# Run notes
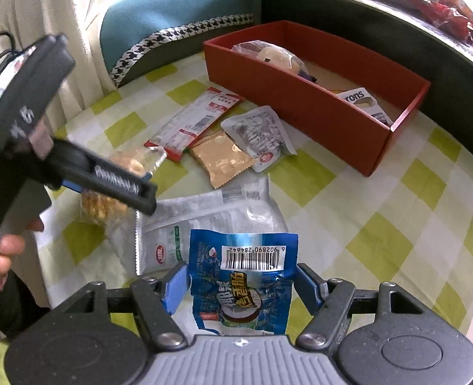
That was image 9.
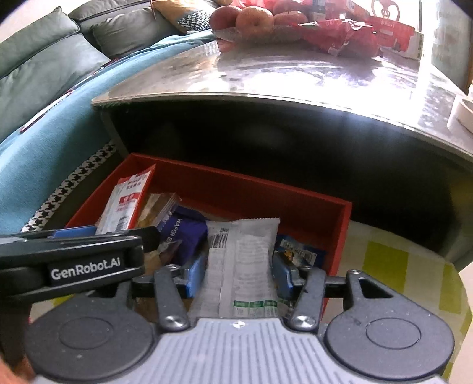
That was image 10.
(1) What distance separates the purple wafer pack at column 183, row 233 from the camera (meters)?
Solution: That's 0.244 m.
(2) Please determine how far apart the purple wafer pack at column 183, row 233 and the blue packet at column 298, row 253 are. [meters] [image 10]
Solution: Roughly 0.128 m.
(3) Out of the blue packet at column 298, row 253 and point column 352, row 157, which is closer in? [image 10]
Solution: Point column 352, row 157.
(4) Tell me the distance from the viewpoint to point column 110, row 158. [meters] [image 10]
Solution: I'd say 0.361 m.
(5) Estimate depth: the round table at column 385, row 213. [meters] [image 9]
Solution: Roughly 0.215 m from the viewpoint.
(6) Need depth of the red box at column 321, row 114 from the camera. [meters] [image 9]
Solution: Around 0.239 m.
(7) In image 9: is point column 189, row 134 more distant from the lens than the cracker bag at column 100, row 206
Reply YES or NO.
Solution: YES
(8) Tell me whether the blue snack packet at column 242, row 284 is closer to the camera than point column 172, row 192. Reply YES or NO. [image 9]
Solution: YES
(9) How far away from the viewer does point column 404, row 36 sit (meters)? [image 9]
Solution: Roughly 0.247 m.
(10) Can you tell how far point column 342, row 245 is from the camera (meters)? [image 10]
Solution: The camera is 0.149 m from point column 342, row 245.
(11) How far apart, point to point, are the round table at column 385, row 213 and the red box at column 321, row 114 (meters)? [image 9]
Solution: About 0.123 m.
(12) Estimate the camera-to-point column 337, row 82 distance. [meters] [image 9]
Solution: Estimated at 0.347 m.
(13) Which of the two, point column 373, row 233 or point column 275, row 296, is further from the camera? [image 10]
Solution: It's point column 373, row 233.
